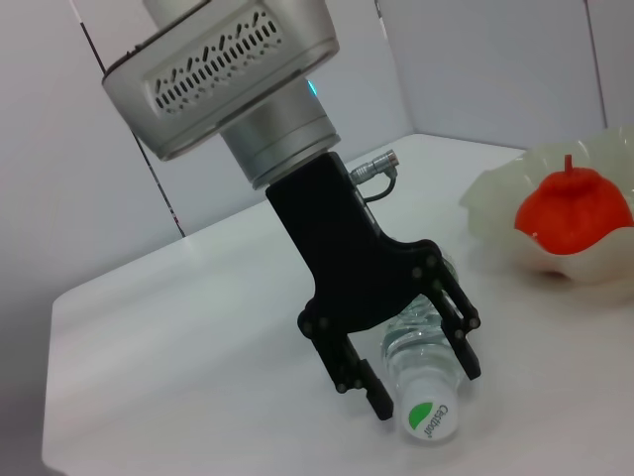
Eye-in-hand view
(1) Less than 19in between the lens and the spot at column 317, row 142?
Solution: yes
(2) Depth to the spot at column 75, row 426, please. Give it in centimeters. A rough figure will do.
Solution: 52cm
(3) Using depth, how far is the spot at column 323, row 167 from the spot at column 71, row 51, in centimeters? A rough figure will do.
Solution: 61cm
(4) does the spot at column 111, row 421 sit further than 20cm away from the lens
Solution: yes
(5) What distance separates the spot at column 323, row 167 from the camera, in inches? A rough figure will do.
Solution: 13in
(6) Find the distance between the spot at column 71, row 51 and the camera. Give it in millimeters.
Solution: 791mm
